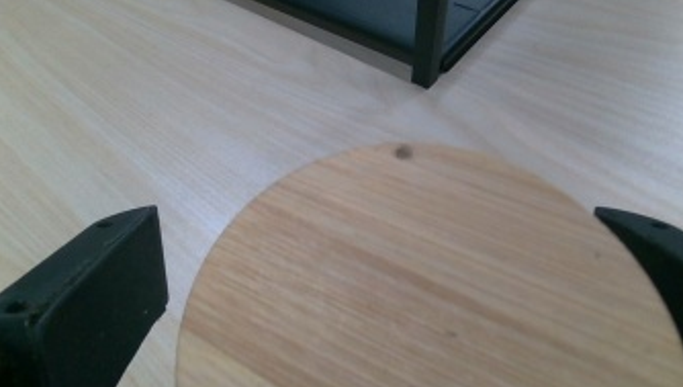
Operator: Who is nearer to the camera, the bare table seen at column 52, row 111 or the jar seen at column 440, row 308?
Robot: The jar.
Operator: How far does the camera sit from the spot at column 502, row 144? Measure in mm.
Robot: ~195 mm.
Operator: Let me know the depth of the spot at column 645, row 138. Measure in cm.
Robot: ~19.5 cm.
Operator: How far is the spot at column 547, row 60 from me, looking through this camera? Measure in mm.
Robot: ~229 mm.
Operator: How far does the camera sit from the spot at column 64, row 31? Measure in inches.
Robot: ~10.6 in.
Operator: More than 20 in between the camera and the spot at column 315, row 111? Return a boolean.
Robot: False
